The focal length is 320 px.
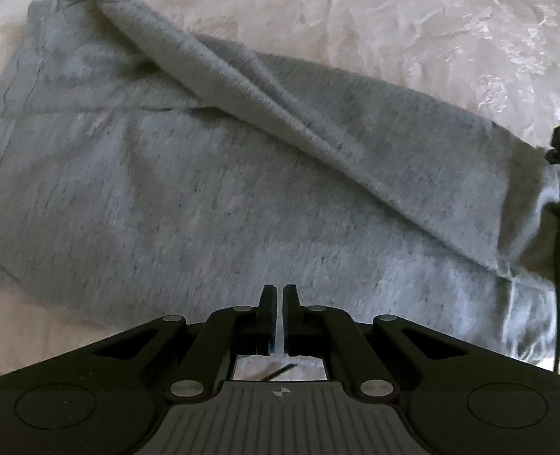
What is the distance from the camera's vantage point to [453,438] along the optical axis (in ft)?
0.137

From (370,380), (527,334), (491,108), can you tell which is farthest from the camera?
(491,108)

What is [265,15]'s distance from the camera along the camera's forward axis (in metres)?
0.277

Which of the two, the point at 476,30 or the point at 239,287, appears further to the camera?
the point at 476,30

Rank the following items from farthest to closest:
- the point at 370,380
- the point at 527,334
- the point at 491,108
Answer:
the point at 491,108 → the point at 527,334 → the point at 370,380

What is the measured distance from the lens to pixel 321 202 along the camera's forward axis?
23.3 centimetres

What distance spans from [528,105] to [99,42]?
473mm

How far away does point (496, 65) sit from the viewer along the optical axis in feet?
0.920

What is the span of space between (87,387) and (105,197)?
0.652 feet

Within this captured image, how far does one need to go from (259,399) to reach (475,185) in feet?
0.874

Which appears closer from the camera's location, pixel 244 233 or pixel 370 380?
pixel 370 380

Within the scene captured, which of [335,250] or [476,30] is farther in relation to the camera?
[476,30]

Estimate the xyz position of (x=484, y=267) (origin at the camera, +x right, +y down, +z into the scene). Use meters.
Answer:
(0.170, 0.034, 0.224)

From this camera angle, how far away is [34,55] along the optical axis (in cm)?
23.4

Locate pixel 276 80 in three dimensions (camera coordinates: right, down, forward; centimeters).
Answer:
(-0.4, -12.5, 25.0)

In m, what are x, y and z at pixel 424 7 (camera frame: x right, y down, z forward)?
(0.179, -0.272, 0.294)

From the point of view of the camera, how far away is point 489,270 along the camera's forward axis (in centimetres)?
22.4

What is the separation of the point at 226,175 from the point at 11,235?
0.202m

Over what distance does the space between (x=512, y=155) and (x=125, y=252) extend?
36.3 cm

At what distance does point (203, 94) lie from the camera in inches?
9.25

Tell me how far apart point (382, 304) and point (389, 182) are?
9.4cm

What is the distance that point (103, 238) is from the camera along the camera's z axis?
21.4 centimetres

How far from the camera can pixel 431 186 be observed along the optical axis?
24.0 cm
